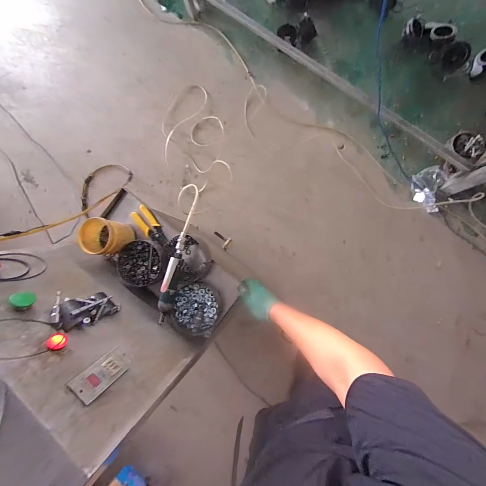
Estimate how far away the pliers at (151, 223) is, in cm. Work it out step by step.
Opposite edges: (133, 211), (163, 246)
Actual span across the view ≈ 13.9 cm
Apparent span = sqrt((163 - 133)^2 + (246 - 211)^2) = 46 px
Focal length ≈ 240 px
Depth = focal length * actual span / apparent span = 240 * 13.9 / 46 = 72.5 cm
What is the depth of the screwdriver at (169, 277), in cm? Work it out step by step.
Opposite edges: (179, 235), (160, 325)
Actual span across the view ≈ 24.6 cm
Apparent span = sqrt((179 - 160)^2 + (325 - 235)^2) = 92 px
Depth = focal length * actual span / apparent span = 240 * 24.6 / 92 = 64.2 cm
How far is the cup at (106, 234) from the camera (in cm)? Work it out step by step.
Opposite edges: (77, 235), (136, 237)
Actual span across the view ≈ 16.7 cm
Apparent span = sqrt((136 - 77)^2 + (237 - 235)^2) = 59 px
Depth = focal length * actual span / apparent span = 240 * 16.7 / 59 = 67.9 cm
